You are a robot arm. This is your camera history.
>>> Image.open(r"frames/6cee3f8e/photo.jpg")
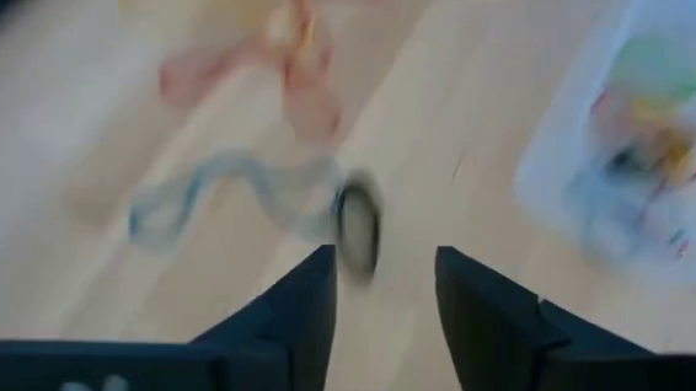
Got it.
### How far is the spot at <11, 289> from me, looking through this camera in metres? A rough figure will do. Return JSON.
{"estimate_m": 0.21}

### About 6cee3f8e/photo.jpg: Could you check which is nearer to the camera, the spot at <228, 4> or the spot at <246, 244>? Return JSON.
{"estimate": "spot at <246, 244>"}

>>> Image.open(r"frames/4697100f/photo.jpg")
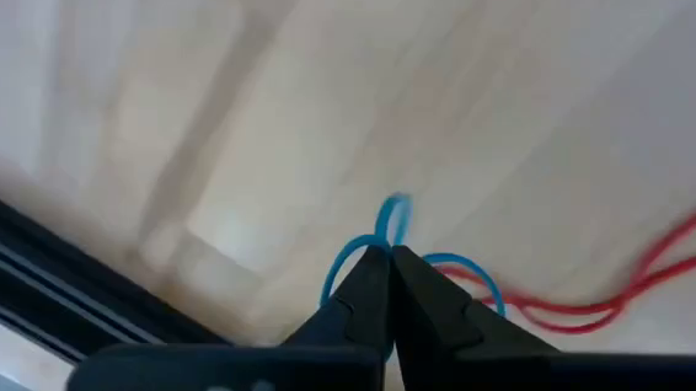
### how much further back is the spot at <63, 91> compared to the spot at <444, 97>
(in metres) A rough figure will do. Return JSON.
{"estimate_m": 0.03}

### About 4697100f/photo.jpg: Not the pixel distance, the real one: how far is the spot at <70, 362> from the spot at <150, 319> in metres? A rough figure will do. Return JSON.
{"estimate_m": 0.04}

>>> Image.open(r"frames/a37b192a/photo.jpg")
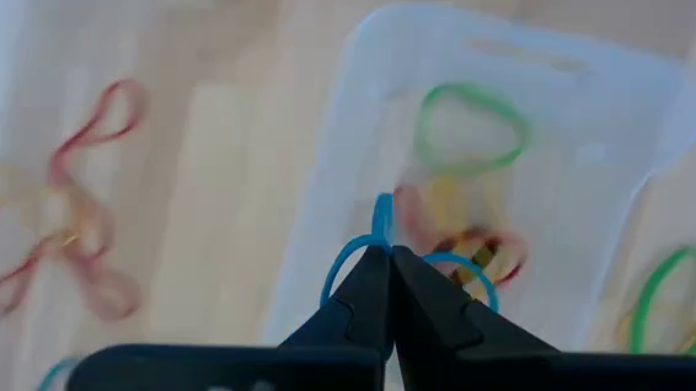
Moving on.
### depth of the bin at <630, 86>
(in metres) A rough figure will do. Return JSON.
{"estimate_m": 0.22}

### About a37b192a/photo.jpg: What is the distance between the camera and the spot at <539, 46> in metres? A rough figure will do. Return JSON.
{"estimate_m": 0.23}

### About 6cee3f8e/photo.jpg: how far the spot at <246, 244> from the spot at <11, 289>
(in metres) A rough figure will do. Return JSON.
{"estimate_m": 0.13}

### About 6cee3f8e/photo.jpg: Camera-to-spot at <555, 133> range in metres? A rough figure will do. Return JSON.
{"estimate_m": 0.29}

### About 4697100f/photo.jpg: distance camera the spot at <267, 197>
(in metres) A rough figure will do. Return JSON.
{"estimate_m": 0.17}

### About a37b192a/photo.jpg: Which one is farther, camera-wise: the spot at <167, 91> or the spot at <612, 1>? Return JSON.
{"estimate": "spot at <167, 91>"}

